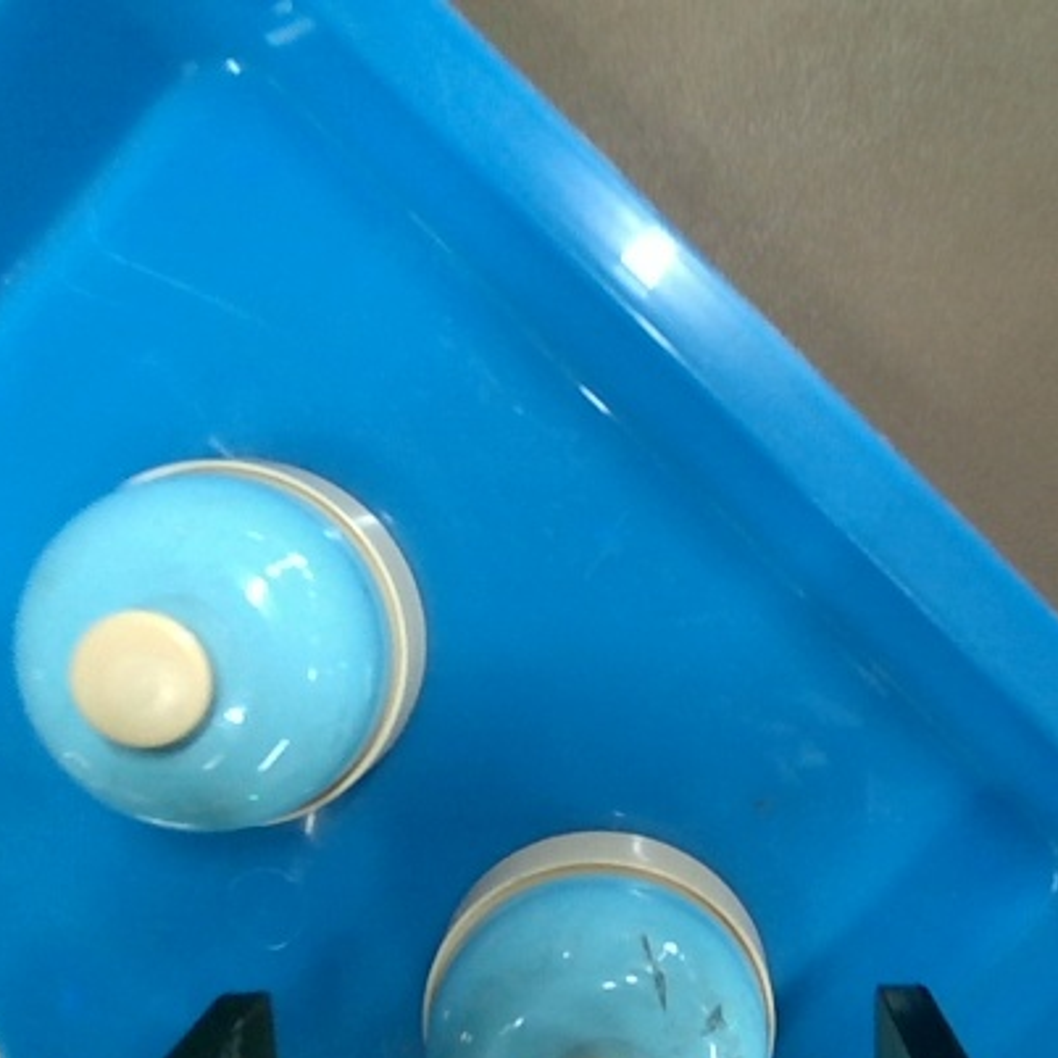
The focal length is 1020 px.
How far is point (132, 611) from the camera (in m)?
0.14
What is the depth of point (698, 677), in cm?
18.8
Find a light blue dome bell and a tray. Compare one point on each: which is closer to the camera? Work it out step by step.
Light blue dome bell: pixel (225, 625), depth ≈ 15.0 cm
Tray: pixel (114, 238), depth ≈ 17.7 cm
Comparison: 15.0 < 17.7
Answer: light blue dome bell
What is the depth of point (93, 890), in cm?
19.4
